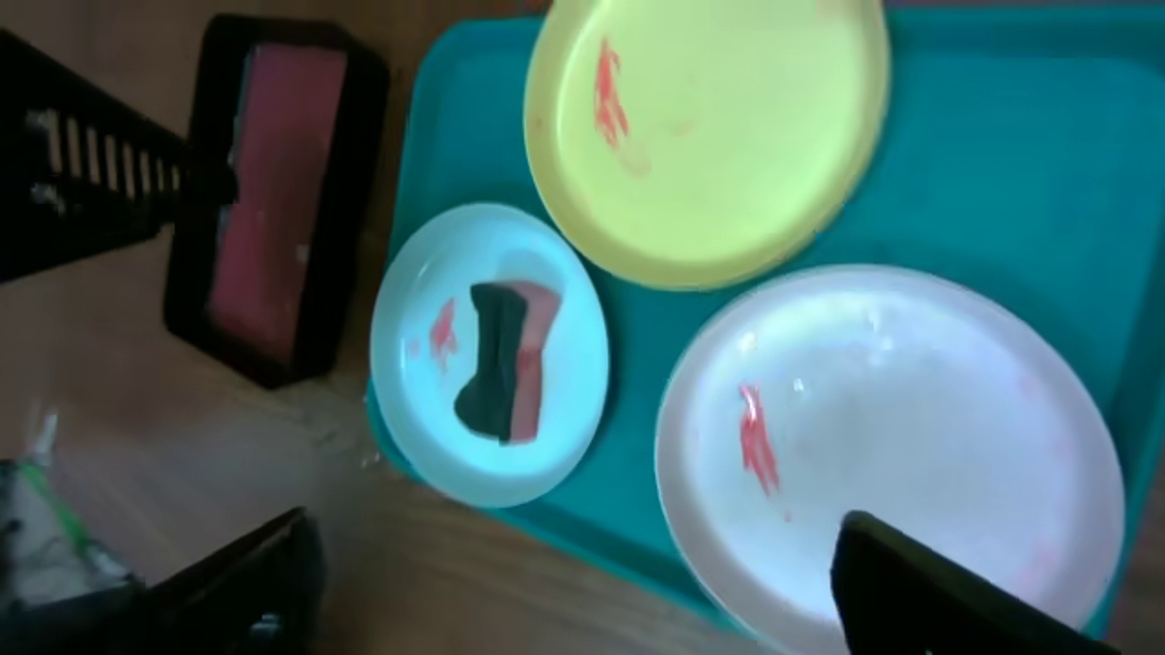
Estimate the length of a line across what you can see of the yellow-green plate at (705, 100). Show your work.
Real span ≈ 17.7 cm
Edge pixels: (526, 144), (874, 144)
Apparent span = 874 - 526 = 348 px
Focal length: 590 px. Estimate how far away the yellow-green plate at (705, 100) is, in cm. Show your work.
Distance from the camera = focal length * real span / apparent span = 590 * 17.7 / 348 = 30.0 cm
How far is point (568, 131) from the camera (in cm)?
33.5
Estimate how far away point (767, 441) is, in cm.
29.5
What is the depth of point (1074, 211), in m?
0.237
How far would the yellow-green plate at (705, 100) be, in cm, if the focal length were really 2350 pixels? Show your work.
Distance from the camera = focal length * real span / apparent span = 2350 * 17.7 / 348 = 119.5 cm
